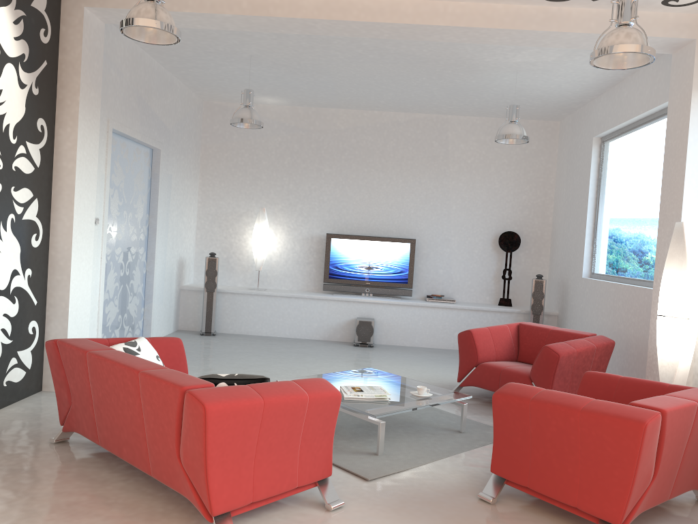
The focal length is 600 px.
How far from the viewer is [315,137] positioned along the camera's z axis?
30.7 ft

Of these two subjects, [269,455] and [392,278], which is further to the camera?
[392,278]

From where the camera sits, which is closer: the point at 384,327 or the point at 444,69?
the point at 444,69

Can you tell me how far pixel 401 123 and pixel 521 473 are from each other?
6.73 metres

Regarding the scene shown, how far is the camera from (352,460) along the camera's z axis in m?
4.03

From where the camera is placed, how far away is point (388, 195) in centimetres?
935

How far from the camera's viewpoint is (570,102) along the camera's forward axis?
8010 millimetres

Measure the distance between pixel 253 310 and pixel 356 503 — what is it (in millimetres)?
5720

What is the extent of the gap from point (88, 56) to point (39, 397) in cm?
293

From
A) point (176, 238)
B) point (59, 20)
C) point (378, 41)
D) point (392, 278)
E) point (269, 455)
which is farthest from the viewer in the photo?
point (392, 278)

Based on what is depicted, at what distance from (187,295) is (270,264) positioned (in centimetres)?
136

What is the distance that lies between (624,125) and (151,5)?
5392mm

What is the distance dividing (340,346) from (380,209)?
7.56ft

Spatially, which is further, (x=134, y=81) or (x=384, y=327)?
(x=384, y=327)

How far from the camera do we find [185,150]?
8.68 meters

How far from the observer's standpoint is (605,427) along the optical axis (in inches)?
119

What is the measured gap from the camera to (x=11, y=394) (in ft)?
15.7

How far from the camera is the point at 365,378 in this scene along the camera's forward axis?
5.23 m

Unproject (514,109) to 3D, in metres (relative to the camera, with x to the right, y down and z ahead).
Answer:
(1.85, -1.70, 6.74)

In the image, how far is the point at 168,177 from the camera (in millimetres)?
8050

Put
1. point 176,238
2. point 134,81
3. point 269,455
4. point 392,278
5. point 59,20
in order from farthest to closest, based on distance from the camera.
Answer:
1. point 392,278
2. point 176,238
3. point 134,81
4. point 59,20
5. point 269,455

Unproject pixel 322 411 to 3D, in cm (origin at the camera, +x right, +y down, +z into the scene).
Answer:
(-15, 81, 327)

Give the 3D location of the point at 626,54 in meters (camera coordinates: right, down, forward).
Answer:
(1.80, -1.35, 3.92)
